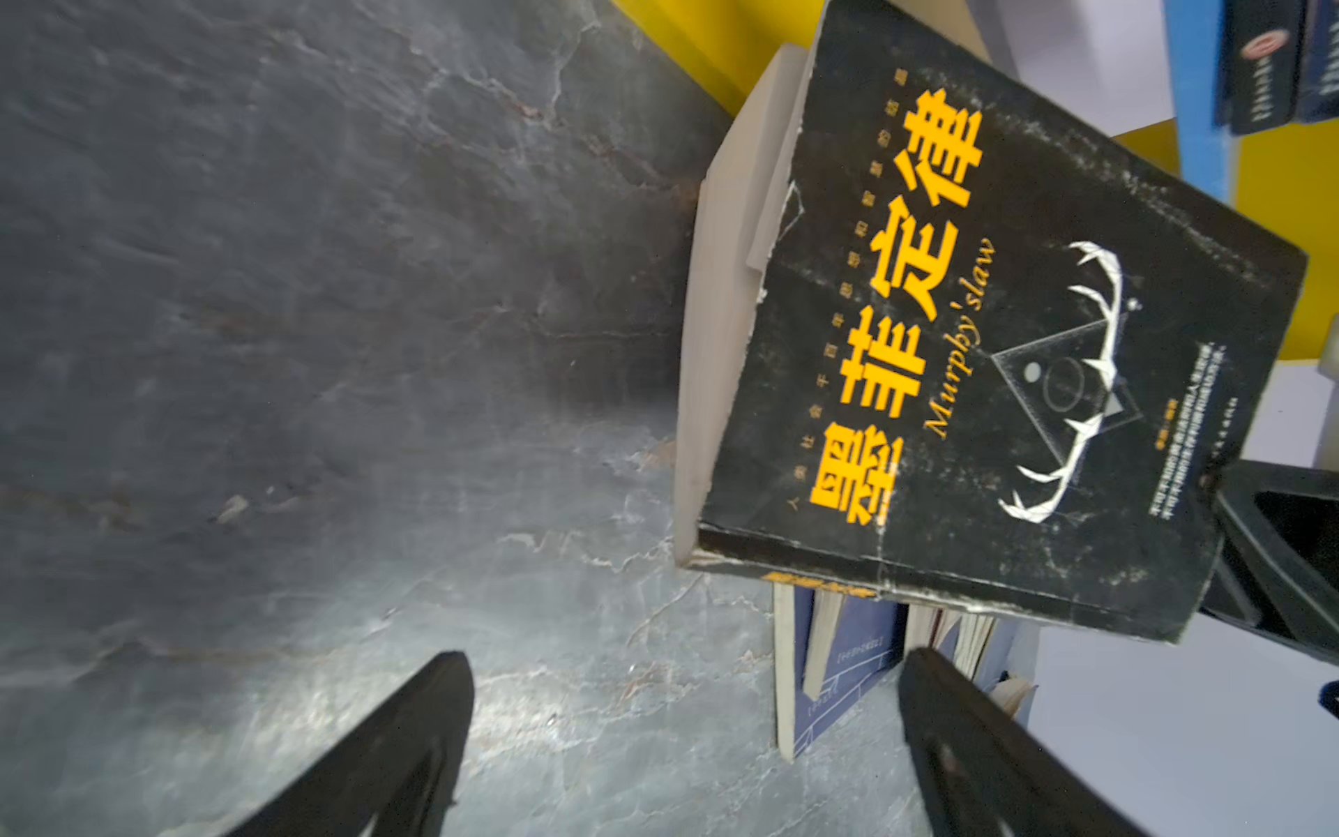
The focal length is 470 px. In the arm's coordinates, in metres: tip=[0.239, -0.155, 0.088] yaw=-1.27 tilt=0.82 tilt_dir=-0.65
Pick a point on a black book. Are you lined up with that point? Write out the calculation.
Black book: pixel (1011, 329)
Going straight down, the gripper lands at: (513, 576)
Gap right in the image ≈ 0.112 m
Gap up in the image ≈ 0.073 m
Image right, in the arm's axes = (cos(yaw), sin(yaw)) = (cos(-1.27), sin(-1.27)) = (0.296, -0.955)
Image up, in the arm's axes = (-sin(yaw), cos(yaw)) = (0.955, 0.296)
Move = gap right × image right + gap up × image up = 0.112 × (0.296, -0.955) + 0.073 × (0.955, 0.296) = (0.103, -0.085) m
New position = tip + move = (0.239, -0.155) + (0.103, -0.085) = (0.342, -0.240) m
Length of the move = √(0.103² + (-0.085)²) = 0.134 m
Lined up (within 0.02 m)? 0.134 ≥ 0.02, so no
